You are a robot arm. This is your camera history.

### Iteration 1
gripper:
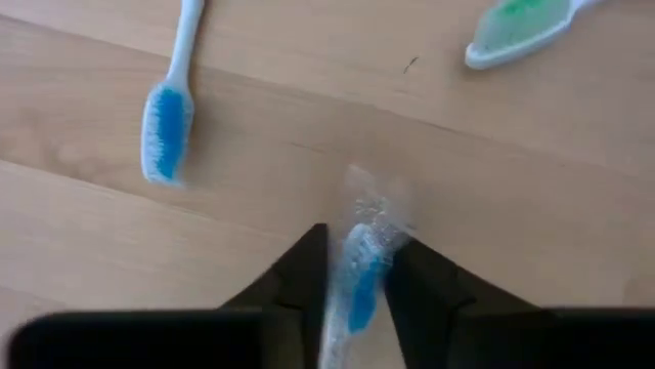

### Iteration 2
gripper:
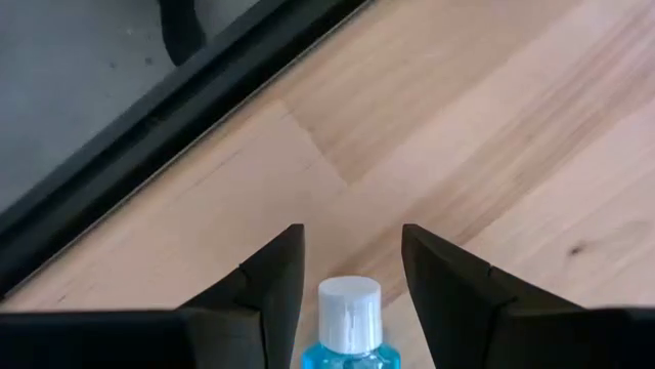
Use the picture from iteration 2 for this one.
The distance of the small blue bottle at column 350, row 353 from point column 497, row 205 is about 8.1 cm.
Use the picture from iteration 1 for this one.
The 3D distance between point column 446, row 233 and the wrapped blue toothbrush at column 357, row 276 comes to 3.6 cm.
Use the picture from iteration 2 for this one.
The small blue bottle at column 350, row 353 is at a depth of 11.5 cm.
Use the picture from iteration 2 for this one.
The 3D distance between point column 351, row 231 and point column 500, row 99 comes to 8.0 cm.
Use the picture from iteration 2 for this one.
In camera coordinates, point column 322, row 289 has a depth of 11.9 cm.
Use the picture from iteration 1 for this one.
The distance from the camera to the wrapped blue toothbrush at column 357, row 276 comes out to 9.5 cm.
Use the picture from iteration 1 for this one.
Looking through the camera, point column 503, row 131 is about 10.6 cm away.
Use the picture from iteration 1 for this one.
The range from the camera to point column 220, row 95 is 11.0 cm.
